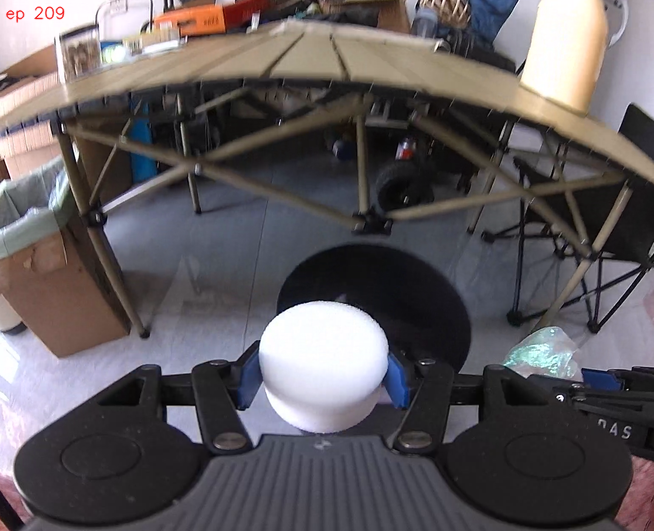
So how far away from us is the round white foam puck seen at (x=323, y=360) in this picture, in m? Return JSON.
{"value_m": 0.119}
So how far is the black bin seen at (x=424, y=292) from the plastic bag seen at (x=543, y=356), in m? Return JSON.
{"value_m": 0.250}
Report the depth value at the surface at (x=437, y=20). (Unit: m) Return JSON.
{"value_m": 0.681}
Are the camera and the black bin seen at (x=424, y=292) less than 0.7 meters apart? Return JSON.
{"value": true}
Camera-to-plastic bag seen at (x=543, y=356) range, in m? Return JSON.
{"value_m": 0.169}
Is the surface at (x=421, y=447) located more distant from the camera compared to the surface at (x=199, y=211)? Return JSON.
{"value": false}
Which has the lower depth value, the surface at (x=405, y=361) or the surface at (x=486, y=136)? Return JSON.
{"value": "surface at (x=405, y=361)"}
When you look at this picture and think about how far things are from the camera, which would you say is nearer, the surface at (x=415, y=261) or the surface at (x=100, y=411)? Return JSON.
{"value": "surface at (x=100, y=411)"}
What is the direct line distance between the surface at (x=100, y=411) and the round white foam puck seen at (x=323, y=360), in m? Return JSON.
{"value_m": 0.082}
